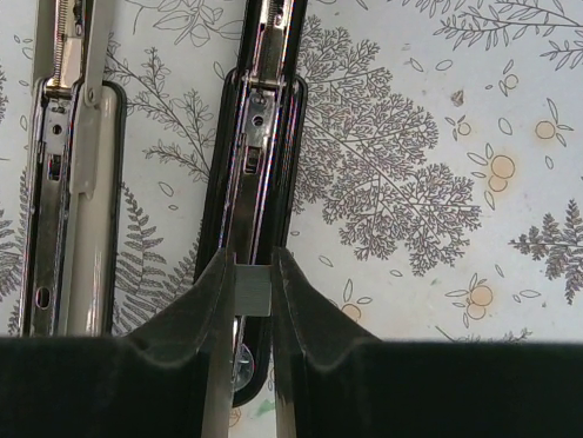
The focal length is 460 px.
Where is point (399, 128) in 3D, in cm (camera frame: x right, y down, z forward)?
(4.8, -4.1, 21.0)

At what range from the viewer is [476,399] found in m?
0.033

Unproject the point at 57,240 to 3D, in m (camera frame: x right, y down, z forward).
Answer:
(-0.098, 0.009, 0.187)

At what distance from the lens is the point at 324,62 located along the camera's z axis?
8.07 inches

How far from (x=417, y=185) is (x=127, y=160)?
0.134m

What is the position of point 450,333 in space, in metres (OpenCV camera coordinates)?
(0.074, 0.054, 0.224)

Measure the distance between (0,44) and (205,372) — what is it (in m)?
0.212

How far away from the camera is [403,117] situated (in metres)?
0.209

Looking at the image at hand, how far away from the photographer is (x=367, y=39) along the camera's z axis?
204mm

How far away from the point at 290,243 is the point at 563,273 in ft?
0.413

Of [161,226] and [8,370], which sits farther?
[161,226]

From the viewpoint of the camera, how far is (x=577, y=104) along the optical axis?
209 mm

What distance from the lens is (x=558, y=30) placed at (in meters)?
0.204

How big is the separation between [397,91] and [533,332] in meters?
0.129

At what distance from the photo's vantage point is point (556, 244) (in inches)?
8.59

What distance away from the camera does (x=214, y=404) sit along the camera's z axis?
75mm

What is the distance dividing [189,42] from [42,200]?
3.70 inches

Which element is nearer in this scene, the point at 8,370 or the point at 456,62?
the point at 8,370

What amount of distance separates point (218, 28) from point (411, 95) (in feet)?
0.301

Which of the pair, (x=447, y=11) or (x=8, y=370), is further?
(x=447, y=11)

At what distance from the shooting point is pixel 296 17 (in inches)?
6.96
